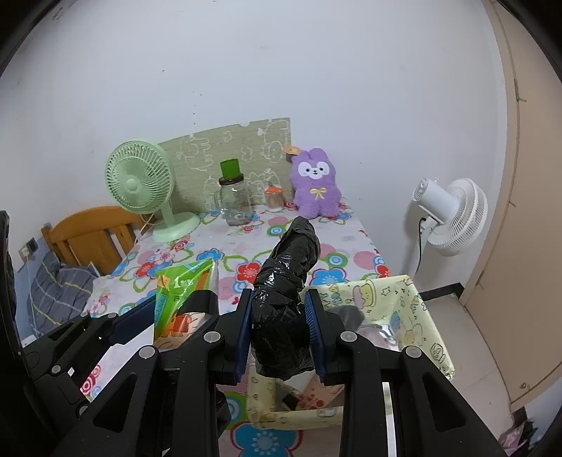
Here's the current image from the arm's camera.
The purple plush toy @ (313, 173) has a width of 122 mm.
